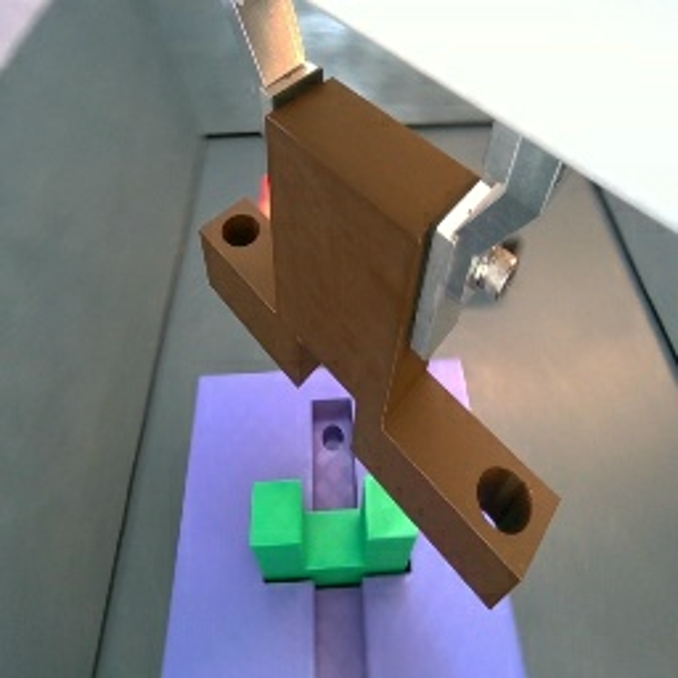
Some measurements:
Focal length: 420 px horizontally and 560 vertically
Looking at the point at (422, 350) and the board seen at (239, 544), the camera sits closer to the point at (422, 350).
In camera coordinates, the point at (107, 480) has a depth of 14 inches.
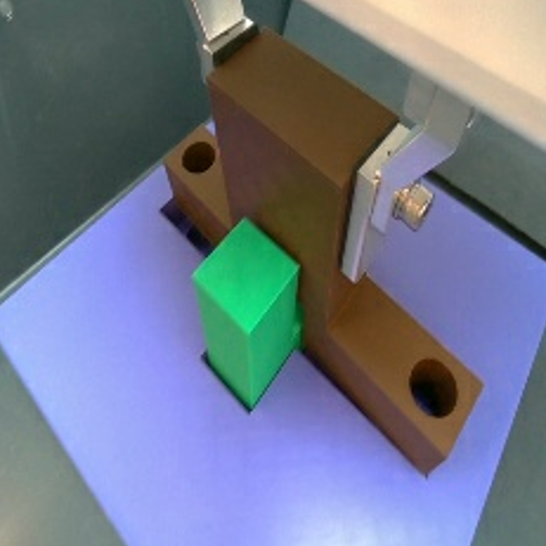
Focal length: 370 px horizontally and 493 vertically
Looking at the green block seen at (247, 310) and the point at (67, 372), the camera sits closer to the green block seen at (247, 310).
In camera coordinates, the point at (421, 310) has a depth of 8 inches.
